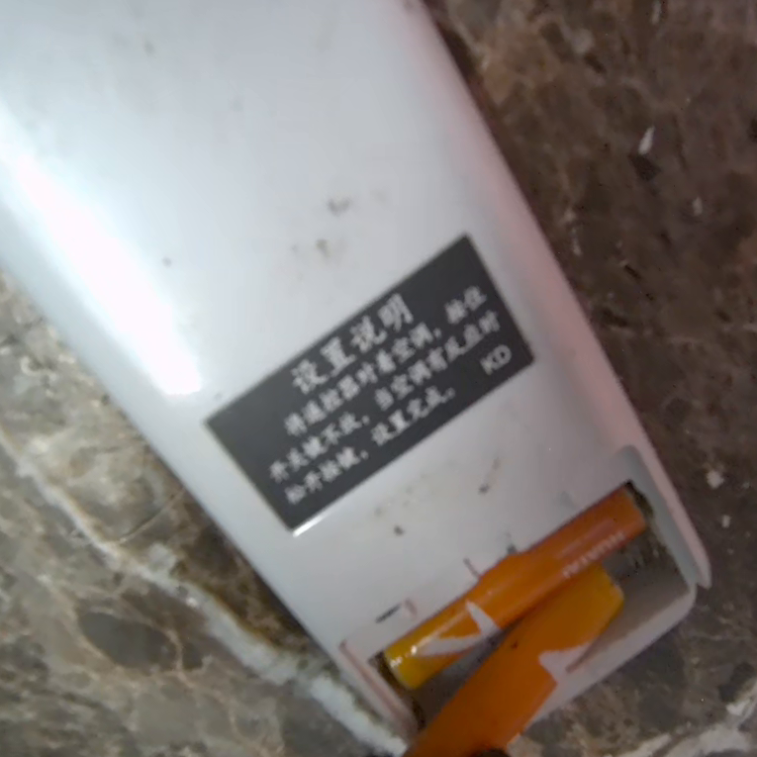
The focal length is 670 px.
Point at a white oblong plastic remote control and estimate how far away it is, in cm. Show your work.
Location: (154, 153)
Edges: (62, 334), (440, 39)
Size in pixels = √((440 - 62)² + (334 - 39)²) = 479 px
Physical size ≈ 5.0 cm
Depth = focal length × physical size / size in pixels = 670 × 5.0 / 479 = 7.0 cm
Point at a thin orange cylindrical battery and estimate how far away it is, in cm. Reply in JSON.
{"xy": [513, 668], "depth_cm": 9.4}
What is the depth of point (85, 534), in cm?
9.7
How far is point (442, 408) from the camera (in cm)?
8.1
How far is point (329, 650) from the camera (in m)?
0.090
